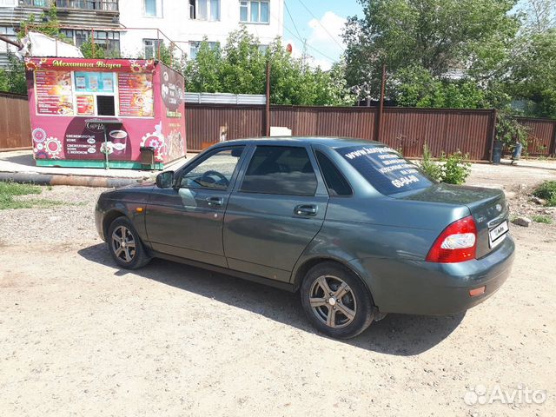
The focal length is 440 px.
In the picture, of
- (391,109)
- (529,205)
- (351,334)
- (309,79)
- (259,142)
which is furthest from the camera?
(309,79)

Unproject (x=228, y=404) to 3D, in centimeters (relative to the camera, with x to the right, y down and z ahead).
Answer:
(-31, 122, 271)

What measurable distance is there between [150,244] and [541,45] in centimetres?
2657

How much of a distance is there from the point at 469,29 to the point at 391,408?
26.0m

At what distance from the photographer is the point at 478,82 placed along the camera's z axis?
23.9m

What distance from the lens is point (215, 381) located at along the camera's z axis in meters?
2.95

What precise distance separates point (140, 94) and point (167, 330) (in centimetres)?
1059

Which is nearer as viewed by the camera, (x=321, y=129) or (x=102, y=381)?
(x=102, y=381)

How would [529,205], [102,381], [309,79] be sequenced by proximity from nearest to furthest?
[102,381], [529,205], [309,79]

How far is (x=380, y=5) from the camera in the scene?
26.2 metres

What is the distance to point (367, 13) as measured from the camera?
27.5m

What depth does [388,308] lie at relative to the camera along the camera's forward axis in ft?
10.7

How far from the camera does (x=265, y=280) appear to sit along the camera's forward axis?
398cm

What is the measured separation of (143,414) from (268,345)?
1.12m

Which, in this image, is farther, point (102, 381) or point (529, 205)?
point (529, 205)

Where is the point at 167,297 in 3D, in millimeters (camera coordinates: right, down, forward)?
(-1098, 882, 4324)

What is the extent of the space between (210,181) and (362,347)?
2.13m

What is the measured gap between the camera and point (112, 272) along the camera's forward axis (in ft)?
16.5

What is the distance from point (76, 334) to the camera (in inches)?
140

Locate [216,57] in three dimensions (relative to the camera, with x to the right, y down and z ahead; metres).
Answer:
(-3.46, -8.51, 24.64)

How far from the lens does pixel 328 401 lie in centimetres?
275

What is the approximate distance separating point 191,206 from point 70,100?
10543 mm

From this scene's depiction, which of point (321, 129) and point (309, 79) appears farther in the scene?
point (309, 79)
